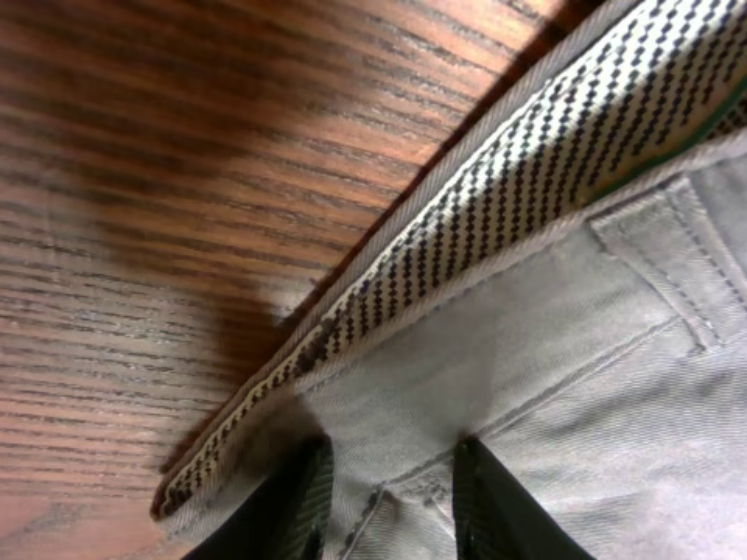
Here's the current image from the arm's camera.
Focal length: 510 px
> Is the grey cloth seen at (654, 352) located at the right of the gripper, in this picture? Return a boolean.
True
